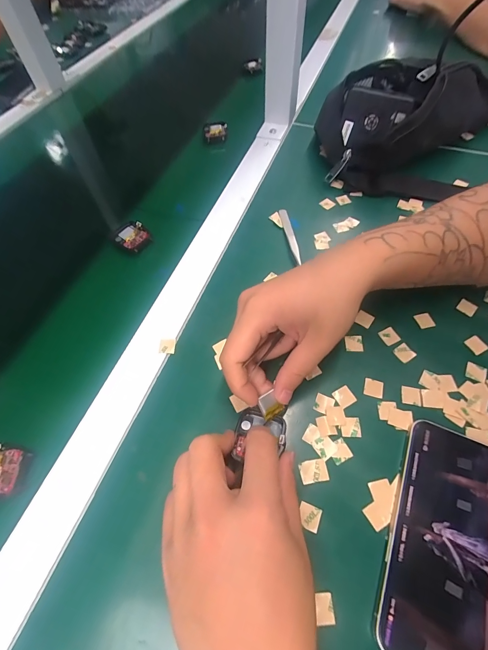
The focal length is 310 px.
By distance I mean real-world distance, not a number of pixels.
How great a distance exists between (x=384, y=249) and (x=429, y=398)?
0.425 ft

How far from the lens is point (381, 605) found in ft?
0.622

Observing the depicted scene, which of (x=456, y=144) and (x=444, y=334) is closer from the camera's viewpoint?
(x=444, y=334)

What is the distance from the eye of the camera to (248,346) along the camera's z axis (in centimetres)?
21.7

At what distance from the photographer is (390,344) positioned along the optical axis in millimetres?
289

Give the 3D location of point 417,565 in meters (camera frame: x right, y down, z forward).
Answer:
(0.110, 0.152, 0.199)

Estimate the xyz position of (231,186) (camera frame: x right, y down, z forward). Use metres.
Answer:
(-0.021, -0.233, 0.528)

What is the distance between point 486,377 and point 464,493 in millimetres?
105

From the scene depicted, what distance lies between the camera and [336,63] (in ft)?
2.681

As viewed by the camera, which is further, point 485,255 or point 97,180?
point 97,180

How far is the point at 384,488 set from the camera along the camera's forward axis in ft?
0.750

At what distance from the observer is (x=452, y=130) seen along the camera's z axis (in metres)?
0.421

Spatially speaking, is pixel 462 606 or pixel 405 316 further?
pixel 405 316

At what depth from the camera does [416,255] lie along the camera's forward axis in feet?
0.808

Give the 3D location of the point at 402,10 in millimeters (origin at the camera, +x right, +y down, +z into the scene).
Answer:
(373, -739, 736)

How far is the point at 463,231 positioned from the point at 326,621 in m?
0.296

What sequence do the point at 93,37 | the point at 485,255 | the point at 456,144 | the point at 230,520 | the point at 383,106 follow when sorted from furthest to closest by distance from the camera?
the point at 93,37
the point at 456,144
the point at 383,106
the point at 485,255
the point at 230,520

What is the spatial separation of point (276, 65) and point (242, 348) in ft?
1.459

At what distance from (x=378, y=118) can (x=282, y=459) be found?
39.2cm

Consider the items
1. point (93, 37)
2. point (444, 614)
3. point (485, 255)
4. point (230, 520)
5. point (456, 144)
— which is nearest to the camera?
point (230, 520)

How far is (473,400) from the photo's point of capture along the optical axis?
0.259 m

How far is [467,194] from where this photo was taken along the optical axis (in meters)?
0.276

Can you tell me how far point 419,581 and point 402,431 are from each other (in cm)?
9.4
